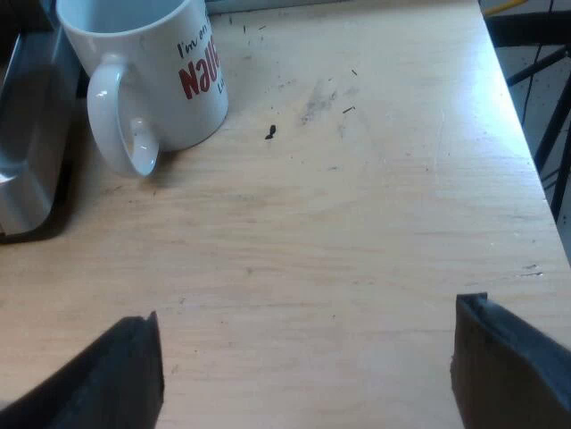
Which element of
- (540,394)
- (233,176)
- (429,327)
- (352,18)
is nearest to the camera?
(540,394)

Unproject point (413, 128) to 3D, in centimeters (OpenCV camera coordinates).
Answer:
(7.7, -6.2, 35.3)

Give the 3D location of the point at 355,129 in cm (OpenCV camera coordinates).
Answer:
(4.1, -6.2, 35.7)

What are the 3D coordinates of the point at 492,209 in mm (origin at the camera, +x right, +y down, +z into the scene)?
(114, -9, 314)

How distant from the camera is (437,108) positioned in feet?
1.181

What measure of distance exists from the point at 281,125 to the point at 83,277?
157 mm

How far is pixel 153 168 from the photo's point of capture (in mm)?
355

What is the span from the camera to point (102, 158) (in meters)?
0.365

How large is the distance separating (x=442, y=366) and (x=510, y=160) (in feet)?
0.455

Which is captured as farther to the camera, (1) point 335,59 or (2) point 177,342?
(1) point 335,59

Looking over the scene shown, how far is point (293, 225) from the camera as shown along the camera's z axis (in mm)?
321

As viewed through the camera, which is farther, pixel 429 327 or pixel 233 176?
pixel 233 176

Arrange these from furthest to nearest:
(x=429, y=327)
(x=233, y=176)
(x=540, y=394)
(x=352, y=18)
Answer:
1. (x=352, y=18)
2. (x=233, y=176)
3. (x=429, y=327)
4. (x=540, y=394)

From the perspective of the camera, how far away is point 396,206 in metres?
0.321

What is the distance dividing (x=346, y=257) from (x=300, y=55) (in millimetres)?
173

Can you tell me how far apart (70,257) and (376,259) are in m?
0.180

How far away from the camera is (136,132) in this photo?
1.052ft

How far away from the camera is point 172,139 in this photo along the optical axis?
0.349 metres

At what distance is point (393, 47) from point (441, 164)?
11.1 centimetres

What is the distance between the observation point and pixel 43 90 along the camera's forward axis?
1.086 feet

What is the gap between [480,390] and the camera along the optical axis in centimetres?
9.9

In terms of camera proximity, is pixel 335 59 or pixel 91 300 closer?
pixel 91 300
